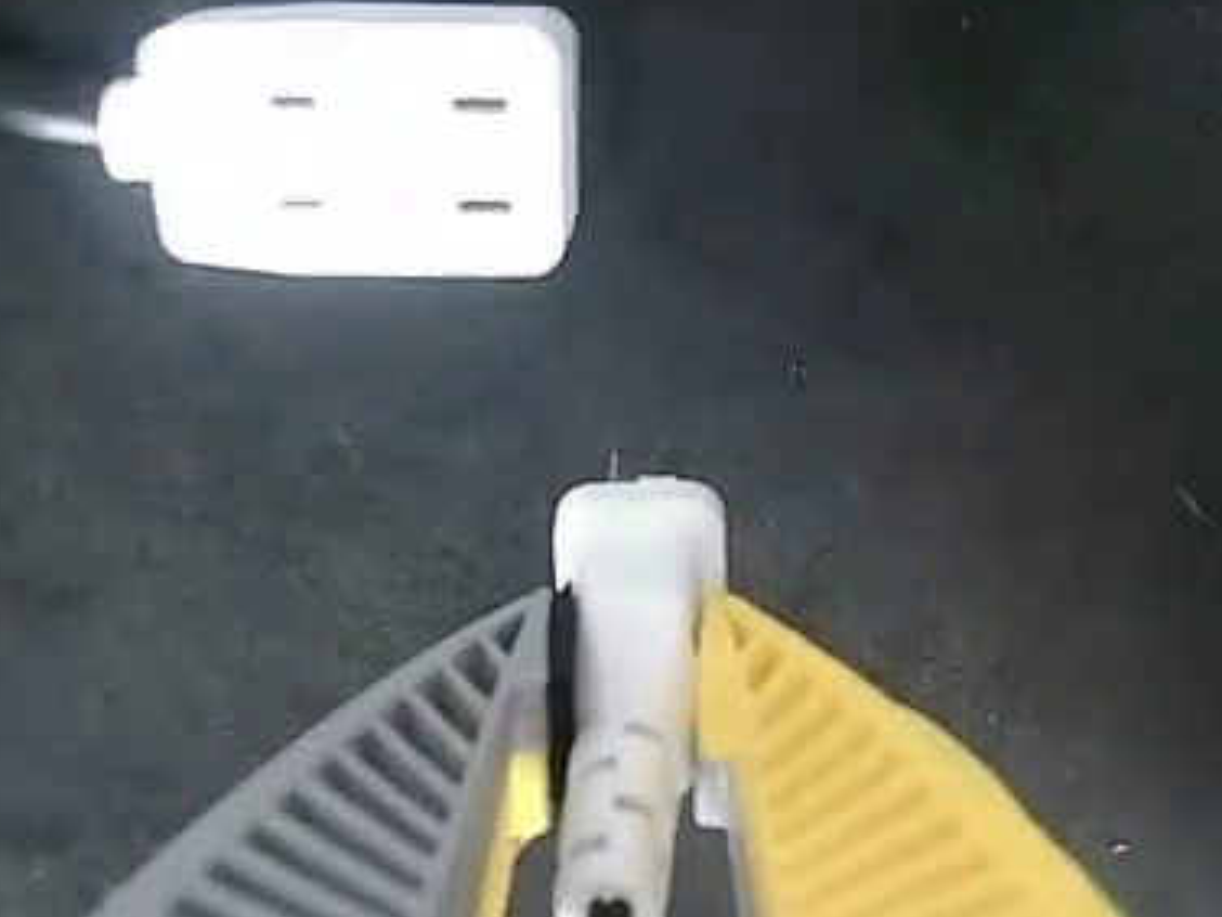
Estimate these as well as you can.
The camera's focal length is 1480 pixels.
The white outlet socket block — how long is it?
5.9 cm.
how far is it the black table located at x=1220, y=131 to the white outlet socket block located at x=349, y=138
10.7 cm.
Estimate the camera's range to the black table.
18.6 cm.
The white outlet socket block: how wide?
3.1 cm.
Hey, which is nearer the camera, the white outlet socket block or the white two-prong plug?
The white two-prong plug.
